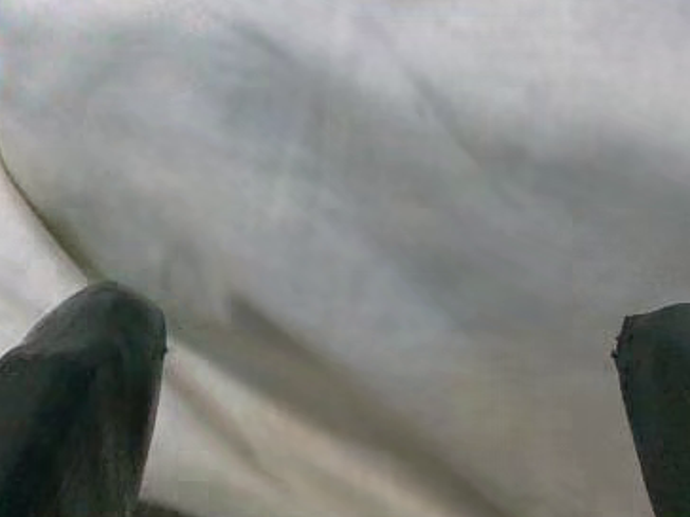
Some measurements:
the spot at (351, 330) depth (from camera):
15.3 cm
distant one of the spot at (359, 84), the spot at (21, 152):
the spot at (21, 152)
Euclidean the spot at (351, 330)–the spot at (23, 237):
8.2 cm
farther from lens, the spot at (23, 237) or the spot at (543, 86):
the spot at (23, 237)
